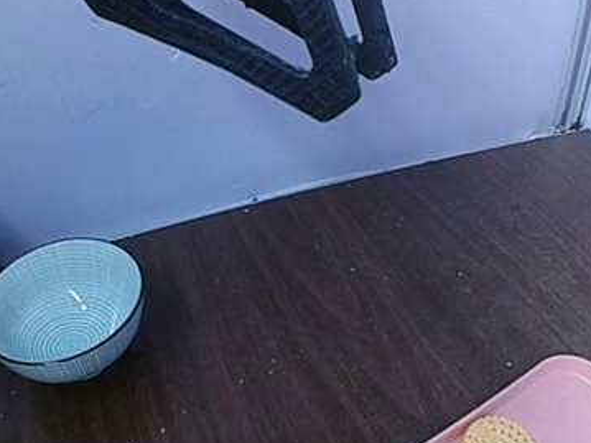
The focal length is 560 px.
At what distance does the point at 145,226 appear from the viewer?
54.1 cm

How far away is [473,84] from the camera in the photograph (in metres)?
0.602

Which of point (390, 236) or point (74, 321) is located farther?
point (390, 236)

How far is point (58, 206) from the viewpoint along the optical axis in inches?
19.21

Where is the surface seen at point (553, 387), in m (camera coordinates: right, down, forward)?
(0.174, 0.107, 0.334)

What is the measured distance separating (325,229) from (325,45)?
32.8 centimetres

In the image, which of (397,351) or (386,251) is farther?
(386,251)

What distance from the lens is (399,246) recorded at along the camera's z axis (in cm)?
45.4

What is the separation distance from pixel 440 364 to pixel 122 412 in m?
0.210

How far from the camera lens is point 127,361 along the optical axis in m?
0.357

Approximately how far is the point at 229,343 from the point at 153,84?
0.770 feet

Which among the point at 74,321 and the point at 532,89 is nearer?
the point at 74,321

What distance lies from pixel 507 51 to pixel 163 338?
1.599ft

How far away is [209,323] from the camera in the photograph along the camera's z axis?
0.385 metres

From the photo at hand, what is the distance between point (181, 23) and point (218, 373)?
25.5cm

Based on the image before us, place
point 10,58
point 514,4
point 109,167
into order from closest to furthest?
point 10,58
point 109,167
point 514,4

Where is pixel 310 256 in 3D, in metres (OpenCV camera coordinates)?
(0.012, 0.027, 0.444)

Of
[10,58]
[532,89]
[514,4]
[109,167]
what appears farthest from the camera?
[532,89]

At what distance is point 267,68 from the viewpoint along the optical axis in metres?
0.154

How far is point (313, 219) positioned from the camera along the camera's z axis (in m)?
0.482

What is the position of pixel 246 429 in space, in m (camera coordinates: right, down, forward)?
(-0.029, 0.124, 0.318)

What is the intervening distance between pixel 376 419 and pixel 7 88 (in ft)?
1.239

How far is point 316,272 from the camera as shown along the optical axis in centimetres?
42.9
